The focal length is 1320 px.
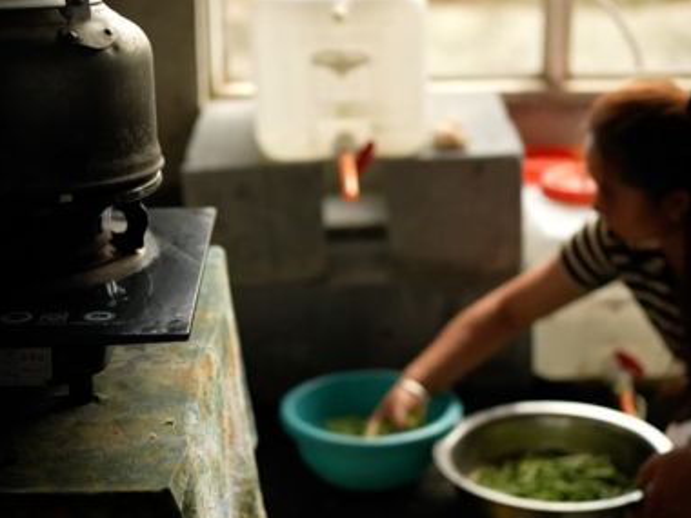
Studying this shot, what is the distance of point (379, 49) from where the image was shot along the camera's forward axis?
324 cm

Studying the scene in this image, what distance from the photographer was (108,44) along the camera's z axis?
1631 millimetres

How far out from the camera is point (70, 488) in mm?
1495

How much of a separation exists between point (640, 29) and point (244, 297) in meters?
2.43

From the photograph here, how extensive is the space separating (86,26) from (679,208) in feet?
3.66

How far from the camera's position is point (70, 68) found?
1.59 m

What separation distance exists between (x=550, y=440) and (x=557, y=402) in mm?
311

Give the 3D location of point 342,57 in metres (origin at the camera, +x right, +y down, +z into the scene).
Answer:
(-0.01, -0.49, 3.23)

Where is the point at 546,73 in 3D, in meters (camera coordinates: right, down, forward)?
(0.56, -0.52, 3.69)

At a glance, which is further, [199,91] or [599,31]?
[599,31]

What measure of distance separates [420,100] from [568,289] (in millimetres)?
850

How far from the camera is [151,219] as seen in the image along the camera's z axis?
2.07 meters

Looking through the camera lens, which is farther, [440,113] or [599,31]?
[599,31]

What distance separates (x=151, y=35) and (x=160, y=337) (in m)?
2.09

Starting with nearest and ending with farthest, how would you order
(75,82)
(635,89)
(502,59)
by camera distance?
(75,82) → (635,89) → (502,59)

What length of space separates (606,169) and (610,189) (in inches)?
1.4

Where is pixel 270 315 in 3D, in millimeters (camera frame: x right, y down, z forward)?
(-192, 143, 3352)

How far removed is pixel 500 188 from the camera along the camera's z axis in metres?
3.24

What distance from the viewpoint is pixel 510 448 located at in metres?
2.84

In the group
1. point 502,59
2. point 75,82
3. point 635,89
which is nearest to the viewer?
point 75,82

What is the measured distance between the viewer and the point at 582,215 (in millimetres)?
3305

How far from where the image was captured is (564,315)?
341 centimetres

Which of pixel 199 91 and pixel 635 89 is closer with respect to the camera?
pixel 635 89
